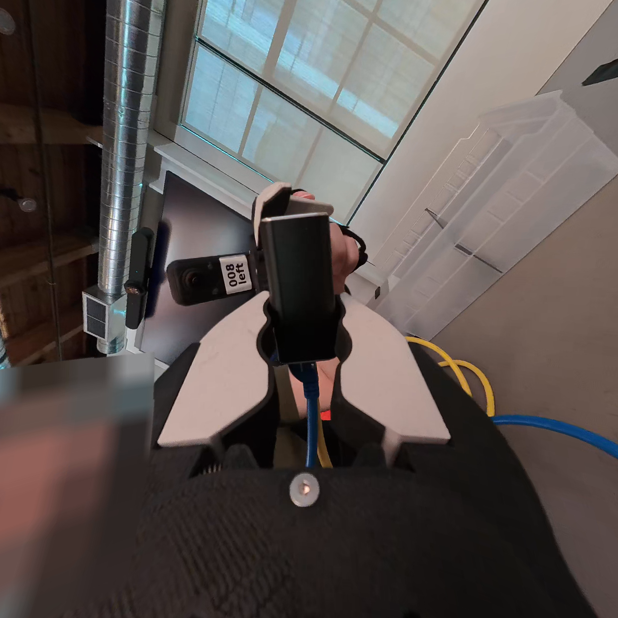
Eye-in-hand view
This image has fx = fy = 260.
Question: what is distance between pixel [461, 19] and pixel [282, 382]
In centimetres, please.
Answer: As the crow flies, pixel [461, 19] to pixel [282, 382] is 297.6 centimetres.

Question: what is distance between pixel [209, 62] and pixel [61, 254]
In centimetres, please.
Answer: As the crow flies, pixel [209, 62] to pixel [61, 254] is 238.0 centimetres.

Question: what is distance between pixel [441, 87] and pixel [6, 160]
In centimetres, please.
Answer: As the crow flies, pixel [441, 87] to pixel [6, 160] is 358.2 centimetres.

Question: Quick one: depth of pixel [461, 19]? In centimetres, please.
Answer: From the lens, pixel [461, 19] is about 194.4 centimetres away.

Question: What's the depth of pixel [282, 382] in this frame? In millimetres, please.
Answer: The range from the camera to pixel [282, 382] is 492 millimetres.

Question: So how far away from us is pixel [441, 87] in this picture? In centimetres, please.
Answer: From the lens, pixel [441, 87] is about 210.8 centimetres away.

